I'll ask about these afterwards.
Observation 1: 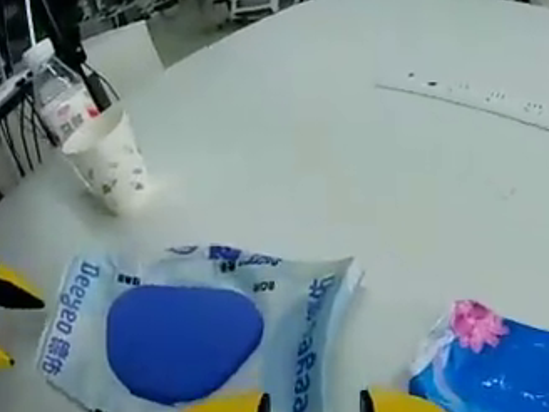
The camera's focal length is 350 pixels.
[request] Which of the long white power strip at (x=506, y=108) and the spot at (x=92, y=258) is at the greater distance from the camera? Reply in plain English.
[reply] The long white power strip at (x=506, y=108) is the farther one.
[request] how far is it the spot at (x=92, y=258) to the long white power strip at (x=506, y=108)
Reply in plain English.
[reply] My estimate is 15 in.
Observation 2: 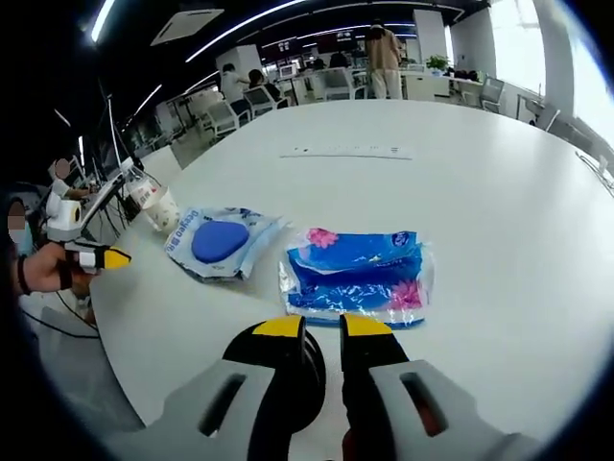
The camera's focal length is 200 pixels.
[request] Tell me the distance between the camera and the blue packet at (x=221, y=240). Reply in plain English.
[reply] I'd say 10 in.
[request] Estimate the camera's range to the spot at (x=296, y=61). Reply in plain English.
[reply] Somewhere near 104 in.
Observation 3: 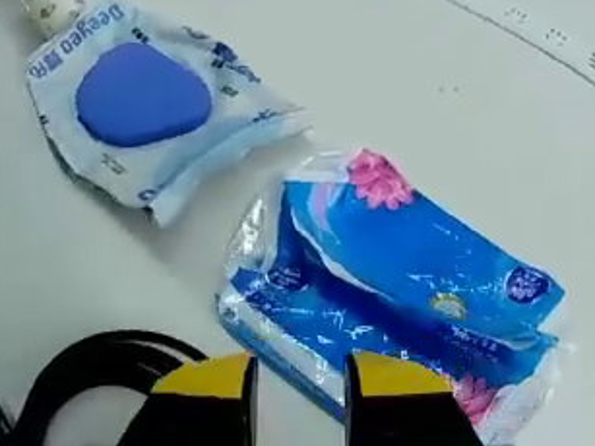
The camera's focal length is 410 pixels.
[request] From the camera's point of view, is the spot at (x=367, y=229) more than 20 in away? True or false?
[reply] false
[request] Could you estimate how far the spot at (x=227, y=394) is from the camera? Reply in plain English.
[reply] 4 in, roughly.
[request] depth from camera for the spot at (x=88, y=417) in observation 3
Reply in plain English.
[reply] It's roughly 6 in from the lens.
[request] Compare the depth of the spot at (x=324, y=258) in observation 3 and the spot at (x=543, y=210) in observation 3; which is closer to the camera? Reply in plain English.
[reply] It's the spot at (x=324, y=258) in observation 3.
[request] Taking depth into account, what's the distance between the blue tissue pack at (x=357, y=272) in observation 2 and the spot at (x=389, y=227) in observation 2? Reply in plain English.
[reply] About 3 in, straight-line.
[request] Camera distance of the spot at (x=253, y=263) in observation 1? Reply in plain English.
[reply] The spot at (x=253, y=263) in observation 1 sits about 8 in away.
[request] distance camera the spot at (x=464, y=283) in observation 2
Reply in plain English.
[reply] Roughly 6 in from the viewpoint.
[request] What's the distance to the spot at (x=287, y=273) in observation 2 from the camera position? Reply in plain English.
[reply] The spot at (x=287, y=273) in observation 2 sits about 7 in away.
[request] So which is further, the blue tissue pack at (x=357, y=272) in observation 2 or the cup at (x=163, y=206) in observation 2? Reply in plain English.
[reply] The farther one is the cup.
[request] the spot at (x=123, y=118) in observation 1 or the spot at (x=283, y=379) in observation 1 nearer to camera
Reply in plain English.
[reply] the spot at (x=283, y=379) in observation 1
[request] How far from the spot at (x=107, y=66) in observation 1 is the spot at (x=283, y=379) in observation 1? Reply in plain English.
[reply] It comes to 77 in.
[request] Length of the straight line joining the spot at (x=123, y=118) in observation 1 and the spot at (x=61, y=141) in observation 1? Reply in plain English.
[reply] Estimated: 4 in.
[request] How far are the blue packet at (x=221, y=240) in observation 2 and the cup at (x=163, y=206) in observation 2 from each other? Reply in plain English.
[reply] Roughly 6 in.
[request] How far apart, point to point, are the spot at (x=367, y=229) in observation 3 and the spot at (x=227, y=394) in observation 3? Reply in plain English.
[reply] I get 5 in.
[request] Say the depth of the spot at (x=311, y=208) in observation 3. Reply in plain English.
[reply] 7 in from the camera.
